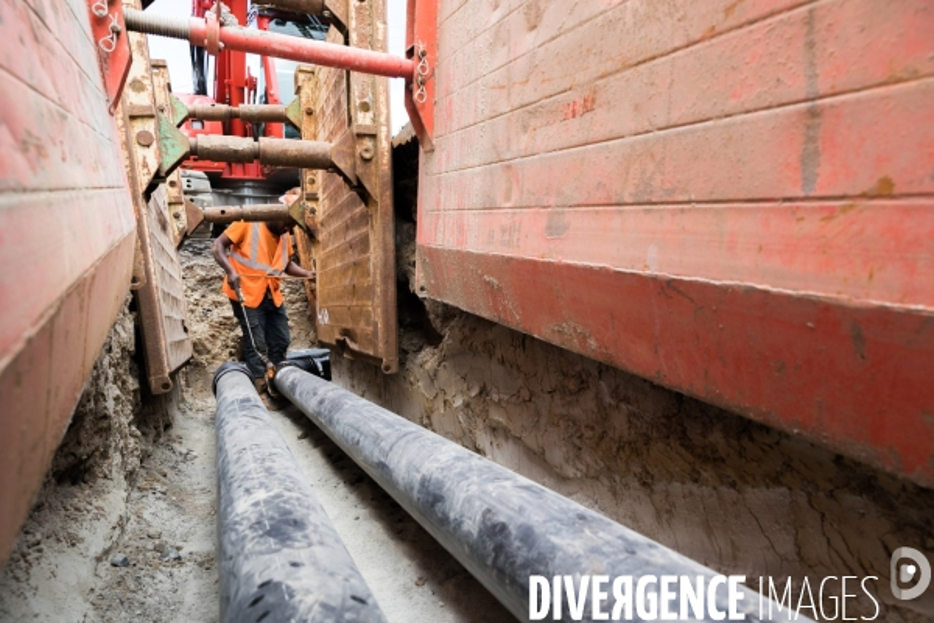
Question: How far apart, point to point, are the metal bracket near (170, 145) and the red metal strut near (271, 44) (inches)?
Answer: Around 44.1 inches.

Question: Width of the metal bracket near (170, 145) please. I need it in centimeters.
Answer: Around 17.4 centimeters.

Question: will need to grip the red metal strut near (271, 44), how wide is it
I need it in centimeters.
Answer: Around 9.4 centimeters.

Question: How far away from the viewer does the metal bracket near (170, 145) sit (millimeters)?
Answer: Around 3806 millimeters.

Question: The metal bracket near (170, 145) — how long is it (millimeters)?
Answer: Around 323 millimeters.

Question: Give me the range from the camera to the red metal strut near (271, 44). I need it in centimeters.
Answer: Around 309.1 centimeters.

